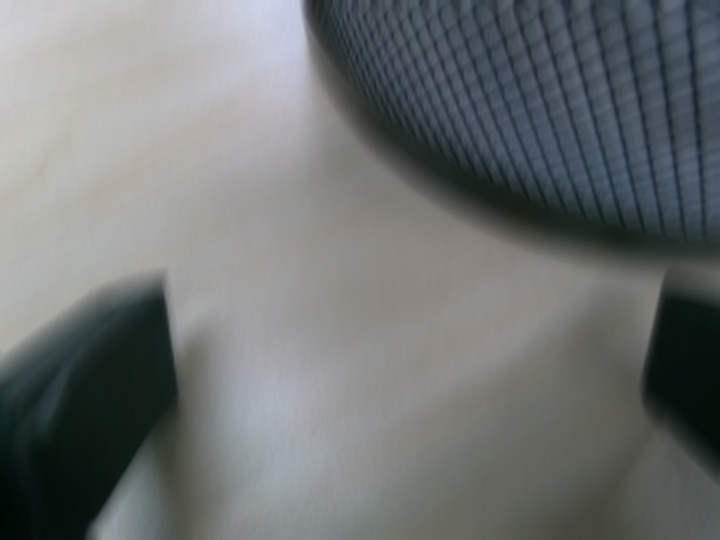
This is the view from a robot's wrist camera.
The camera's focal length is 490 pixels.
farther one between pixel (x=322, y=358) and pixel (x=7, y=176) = Pixel (x=7, y=176).
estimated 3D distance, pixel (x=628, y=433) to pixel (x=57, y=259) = 6.8 in.
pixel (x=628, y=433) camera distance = 5.1 in.
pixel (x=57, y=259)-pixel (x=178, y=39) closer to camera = Pixel (x=57, y=259).
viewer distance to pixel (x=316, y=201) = 6.3 in.
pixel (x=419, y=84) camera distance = 5.6 in.
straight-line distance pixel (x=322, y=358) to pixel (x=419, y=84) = 3.3 in.
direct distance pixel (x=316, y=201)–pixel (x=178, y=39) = 3.9 in.
